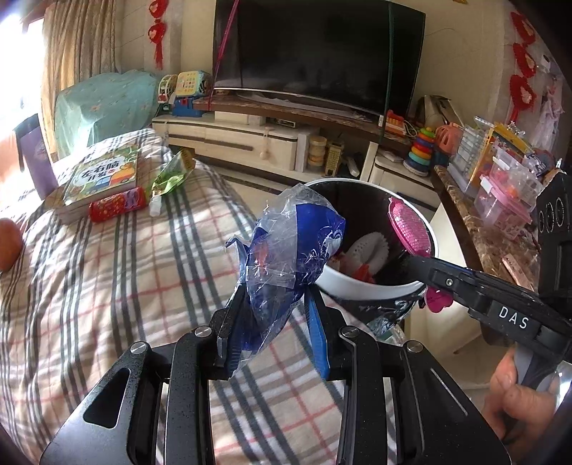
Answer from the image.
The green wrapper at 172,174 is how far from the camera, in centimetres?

30.4

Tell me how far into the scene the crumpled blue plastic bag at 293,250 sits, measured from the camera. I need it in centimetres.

11.3

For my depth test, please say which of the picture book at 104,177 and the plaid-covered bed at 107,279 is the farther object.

picture book

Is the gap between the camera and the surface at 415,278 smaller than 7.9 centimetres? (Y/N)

N.

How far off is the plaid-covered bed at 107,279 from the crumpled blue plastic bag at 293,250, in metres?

0.202

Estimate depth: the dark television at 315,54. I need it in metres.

0.864

